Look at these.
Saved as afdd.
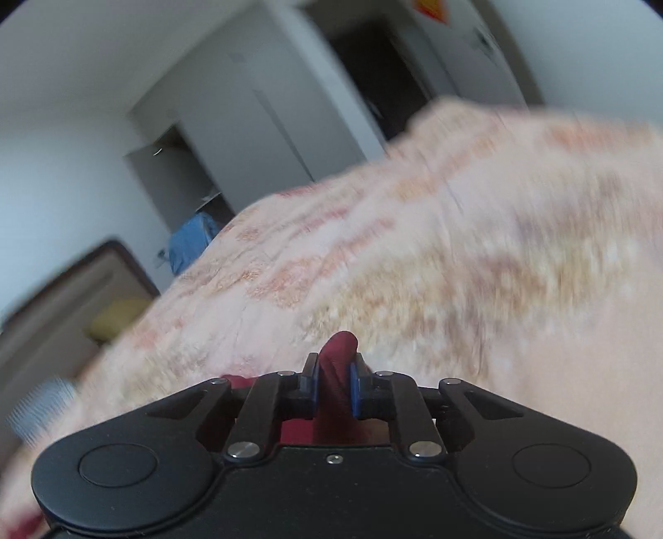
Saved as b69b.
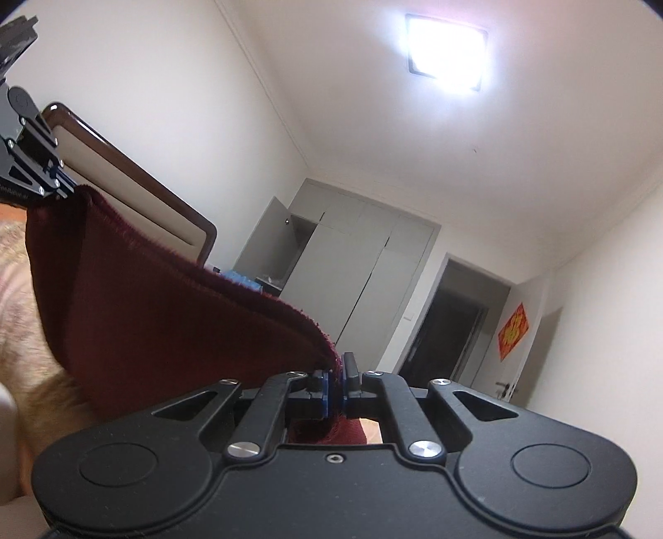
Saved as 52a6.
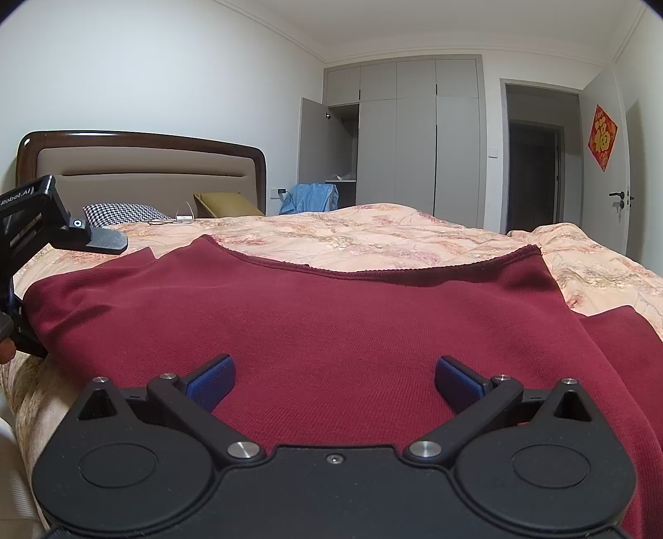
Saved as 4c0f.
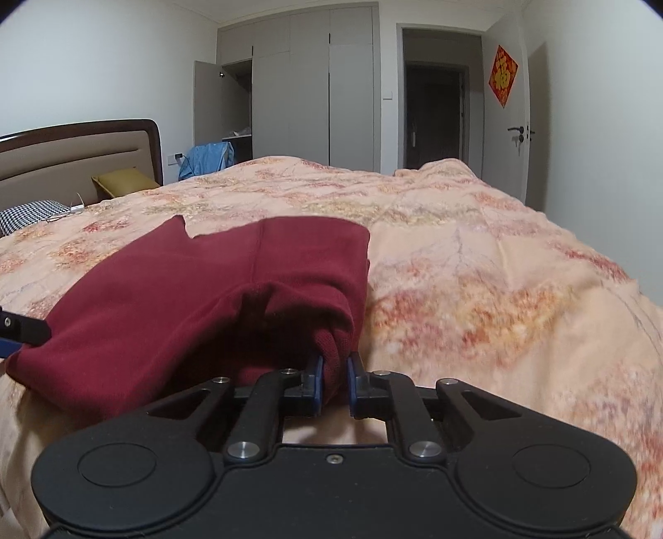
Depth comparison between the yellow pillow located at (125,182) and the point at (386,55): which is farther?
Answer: the point at (386,55)
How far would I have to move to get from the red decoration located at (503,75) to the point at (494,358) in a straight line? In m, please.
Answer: ~2.65 m
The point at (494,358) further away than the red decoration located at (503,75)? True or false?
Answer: false
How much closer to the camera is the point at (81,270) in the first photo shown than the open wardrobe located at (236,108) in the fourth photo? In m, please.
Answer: 1.66 m
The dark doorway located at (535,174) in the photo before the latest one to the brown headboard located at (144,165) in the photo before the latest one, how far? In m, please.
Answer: ~4.24 m
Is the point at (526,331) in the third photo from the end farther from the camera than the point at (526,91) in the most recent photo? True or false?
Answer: true
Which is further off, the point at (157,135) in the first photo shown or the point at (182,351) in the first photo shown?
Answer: the point at (157,135) in the first photo shown
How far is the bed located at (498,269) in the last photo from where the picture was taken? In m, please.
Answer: ~0.31 m
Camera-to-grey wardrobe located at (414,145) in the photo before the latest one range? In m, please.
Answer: ~2.77 m
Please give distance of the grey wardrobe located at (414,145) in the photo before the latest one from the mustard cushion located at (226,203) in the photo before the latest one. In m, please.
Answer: ~1.92 m
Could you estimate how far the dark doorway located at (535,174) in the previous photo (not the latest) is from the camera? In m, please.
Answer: ~3.32 m
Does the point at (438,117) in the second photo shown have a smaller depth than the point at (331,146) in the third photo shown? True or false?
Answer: true
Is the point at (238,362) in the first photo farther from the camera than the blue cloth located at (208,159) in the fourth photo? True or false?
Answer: false
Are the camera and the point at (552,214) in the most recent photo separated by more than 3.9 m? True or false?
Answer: false
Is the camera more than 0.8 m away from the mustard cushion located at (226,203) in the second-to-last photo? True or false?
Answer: true
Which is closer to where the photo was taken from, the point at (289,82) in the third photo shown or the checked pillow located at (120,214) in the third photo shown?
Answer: the checked pillow located at (120,214) in the third photo shown
